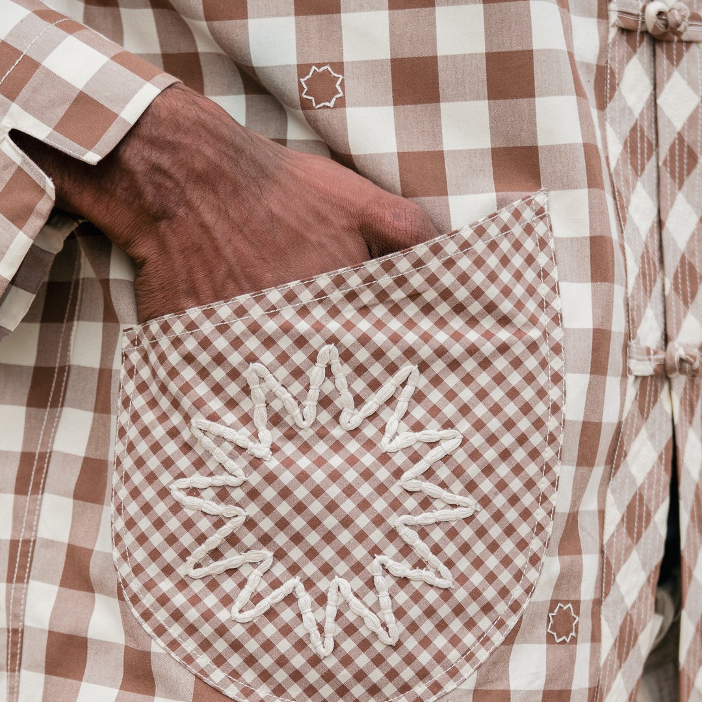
Give me the width of the white embroidered sun motif at <291, 494>, please.
=> ~117 mm
What's the distance to the fabric loop closure at <659, 19> from the camera position?
=> ~604 mm
In the actual world, the fabric loop closure at <659, 19> is how far from the white embroidered sun motif at <291, 494>?
=> ~258 mm
